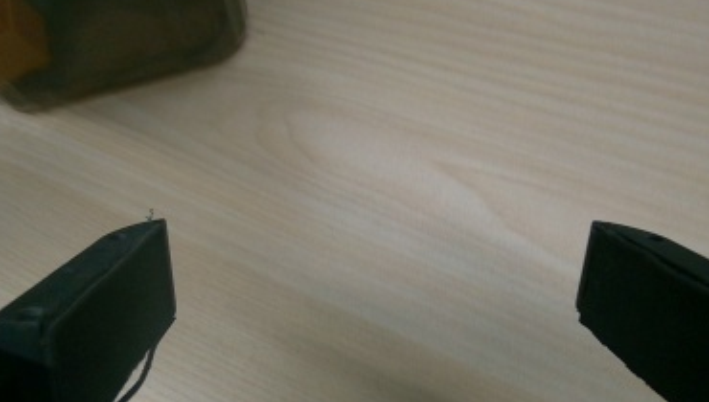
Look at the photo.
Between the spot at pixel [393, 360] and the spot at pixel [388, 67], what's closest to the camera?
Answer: The spot at pixel [393, 360]
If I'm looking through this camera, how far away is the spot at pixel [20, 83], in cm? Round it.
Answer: About 18 centimetres
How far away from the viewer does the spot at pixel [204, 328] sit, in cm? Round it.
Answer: About 14 centimetres
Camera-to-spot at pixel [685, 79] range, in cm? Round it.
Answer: About 19 centimetres
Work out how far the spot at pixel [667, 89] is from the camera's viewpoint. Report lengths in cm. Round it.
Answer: About 19 centimetres
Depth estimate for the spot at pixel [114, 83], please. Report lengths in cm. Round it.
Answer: About 19 centimetres
